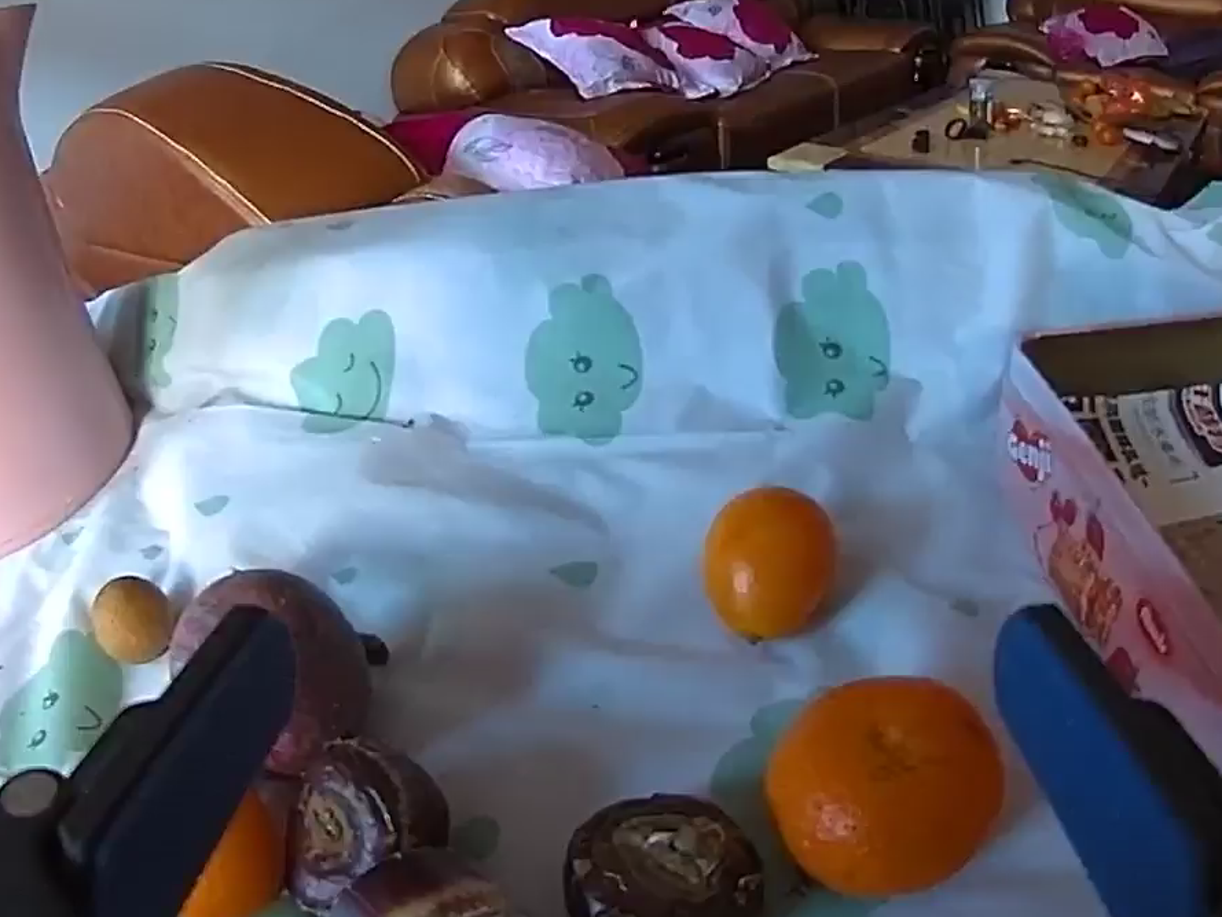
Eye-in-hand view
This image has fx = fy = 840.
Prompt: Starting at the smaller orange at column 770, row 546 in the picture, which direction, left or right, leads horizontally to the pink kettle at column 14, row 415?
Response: left

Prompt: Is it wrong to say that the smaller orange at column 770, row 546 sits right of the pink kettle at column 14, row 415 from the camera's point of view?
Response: no

